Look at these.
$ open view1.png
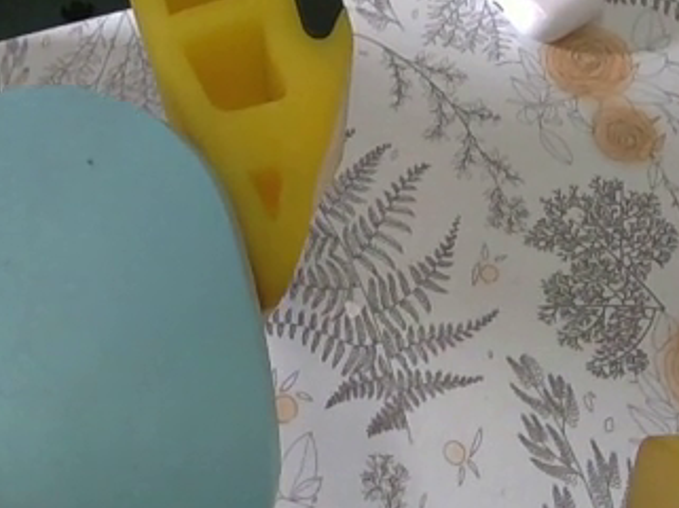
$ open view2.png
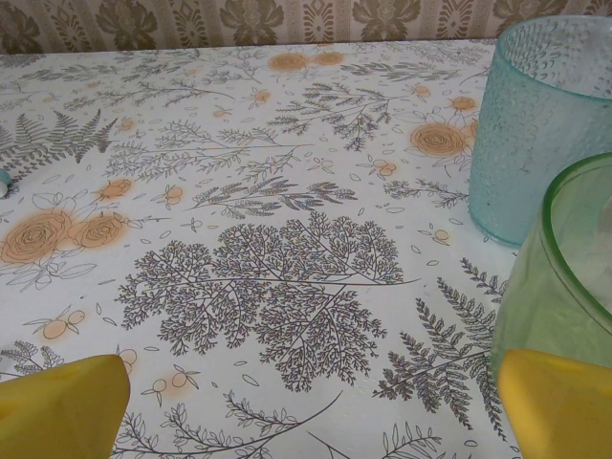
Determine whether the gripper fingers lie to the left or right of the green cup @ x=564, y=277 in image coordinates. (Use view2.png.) left
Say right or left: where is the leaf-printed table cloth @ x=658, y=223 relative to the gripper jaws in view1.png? right
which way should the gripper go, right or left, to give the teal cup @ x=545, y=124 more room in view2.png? left
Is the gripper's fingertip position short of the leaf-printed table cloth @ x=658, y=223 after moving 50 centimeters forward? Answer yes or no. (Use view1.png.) no
